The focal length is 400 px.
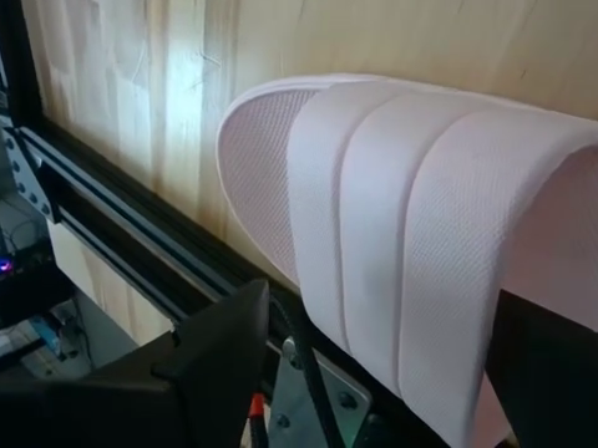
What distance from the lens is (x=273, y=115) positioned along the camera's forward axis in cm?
14.5

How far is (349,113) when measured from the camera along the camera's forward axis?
0.359ft

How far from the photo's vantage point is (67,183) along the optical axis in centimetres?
32.6

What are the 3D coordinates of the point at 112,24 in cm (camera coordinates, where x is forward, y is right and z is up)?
(23.5, -10.4, 11.2)

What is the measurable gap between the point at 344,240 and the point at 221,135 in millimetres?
73

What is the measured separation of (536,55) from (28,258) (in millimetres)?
3395

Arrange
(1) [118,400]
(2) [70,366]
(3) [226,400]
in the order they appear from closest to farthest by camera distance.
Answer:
(1) [118,400]
(3) [226,400]
(2) [70,366]

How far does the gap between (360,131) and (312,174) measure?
21 mm

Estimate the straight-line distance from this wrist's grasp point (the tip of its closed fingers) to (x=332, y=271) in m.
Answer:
0.020

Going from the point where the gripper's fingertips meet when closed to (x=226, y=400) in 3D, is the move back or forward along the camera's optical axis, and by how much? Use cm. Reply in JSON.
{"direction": "back", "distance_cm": 3.1}

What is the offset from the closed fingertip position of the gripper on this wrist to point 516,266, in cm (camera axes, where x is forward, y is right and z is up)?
(2.0, 5.3, 0.6)

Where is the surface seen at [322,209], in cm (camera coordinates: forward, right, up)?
(11.8, 0.7, 0.4)

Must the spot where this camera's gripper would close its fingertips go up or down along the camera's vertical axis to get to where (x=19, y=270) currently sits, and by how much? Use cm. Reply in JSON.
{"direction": "down", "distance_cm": 29.0}

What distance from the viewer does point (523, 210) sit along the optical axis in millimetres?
73

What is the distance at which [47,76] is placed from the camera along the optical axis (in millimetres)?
308

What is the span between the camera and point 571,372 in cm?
6.3

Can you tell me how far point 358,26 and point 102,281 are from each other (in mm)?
344

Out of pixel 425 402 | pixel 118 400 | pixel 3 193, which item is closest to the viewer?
pixel 118 400

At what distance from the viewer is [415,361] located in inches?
4.06

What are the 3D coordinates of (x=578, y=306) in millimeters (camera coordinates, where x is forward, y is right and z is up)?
(123, 91, -27)

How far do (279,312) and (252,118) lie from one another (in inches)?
4.11

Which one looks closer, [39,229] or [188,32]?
[188,32]

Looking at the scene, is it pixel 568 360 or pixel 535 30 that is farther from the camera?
pixel 535 30

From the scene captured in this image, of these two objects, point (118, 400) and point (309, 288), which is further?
point (309, 288)

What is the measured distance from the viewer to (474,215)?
0.078m

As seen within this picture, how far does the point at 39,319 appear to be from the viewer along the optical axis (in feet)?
11.402

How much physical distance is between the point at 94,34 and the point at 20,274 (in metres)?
3.114
